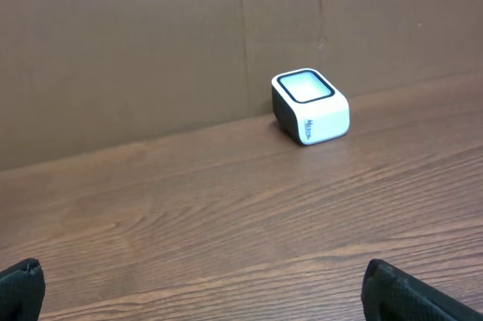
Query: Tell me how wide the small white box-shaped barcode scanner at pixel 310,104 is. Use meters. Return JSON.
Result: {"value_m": 0.114}
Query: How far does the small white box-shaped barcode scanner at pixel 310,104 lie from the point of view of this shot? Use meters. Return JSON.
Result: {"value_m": 0.471}
